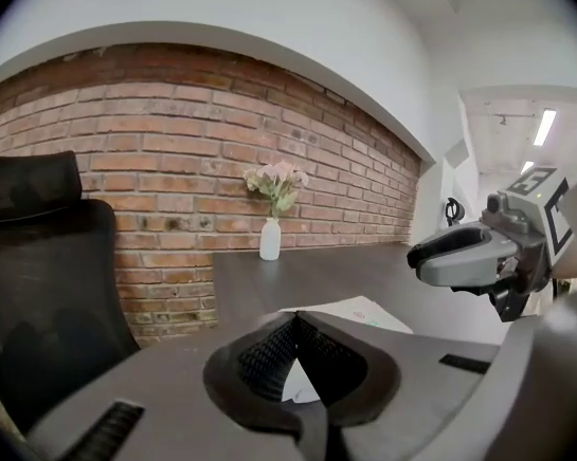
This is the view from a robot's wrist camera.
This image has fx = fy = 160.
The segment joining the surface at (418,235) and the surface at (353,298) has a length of 45.4 inches.
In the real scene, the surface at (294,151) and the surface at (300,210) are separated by 9.0 inches, point to point.
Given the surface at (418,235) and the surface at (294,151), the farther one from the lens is the surface at (418,235).
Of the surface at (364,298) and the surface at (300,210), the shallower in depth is the surface at (364,298).
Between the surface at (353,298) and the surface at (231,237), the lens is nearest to the surface at (353,298).
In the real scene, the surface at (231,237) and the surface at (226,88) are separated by 19.8 inches, point to point.
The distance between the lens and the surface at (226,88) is 15.8 inches.
